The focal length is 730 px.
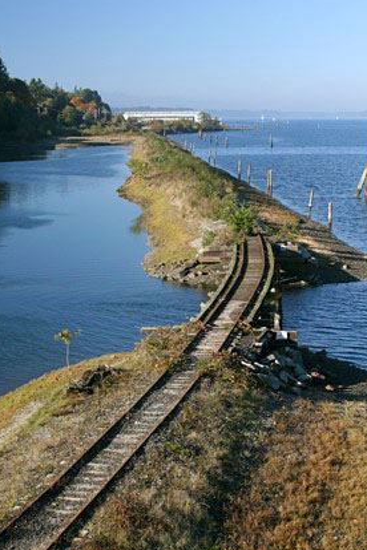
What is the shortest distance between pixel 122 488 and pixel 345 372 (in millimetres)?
13308

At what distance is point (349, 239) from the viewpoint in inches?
2276

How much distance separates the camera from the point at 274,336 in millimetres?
26511

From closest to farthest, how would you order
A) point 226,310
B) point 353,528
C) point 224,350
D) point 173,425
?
point 353,528 → point 173,425 → point 224,350 → point 226,310

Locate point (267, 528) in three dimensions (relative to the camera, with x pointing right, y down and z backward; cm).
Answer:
(179, 536, -1548)

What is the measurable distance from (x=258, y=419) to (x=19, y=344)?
14.1 m

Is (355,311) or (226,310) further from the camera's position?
(355,311)

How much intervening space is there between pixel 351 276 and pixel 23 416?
2743 centimetres

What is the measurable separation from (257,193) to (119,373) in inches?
2305

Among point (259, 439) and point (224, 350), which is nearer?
point (259, 439)

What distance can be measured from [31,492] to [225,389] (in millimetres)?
7284

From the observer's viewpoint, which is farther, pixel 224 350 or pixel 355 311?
pixel 355 311

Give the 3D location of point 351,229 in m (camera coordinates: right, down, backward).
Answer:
(14.37, -3.92, -62.90)

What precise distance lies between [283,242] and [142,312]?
42.5 feet

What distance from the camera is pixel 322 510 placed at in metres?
16.5

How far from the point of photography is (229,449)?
18.3 metres

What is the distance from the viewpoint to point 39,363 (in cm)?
2910

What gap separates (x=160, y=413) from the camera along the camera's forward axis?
19.4 meters

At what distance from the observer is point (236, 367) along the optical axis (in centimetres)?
2266

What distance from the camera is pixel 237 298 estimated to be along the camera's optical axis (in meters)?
31.3

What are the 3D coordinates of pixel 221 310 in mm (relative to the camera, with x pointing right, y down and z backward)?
(1510, 1406, -29237)

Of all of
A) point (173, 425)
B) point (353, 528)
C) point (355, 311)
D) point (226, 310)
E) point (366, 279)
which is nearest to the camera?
point (353, 528)

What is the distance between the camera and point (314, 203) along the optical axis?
7876 cm
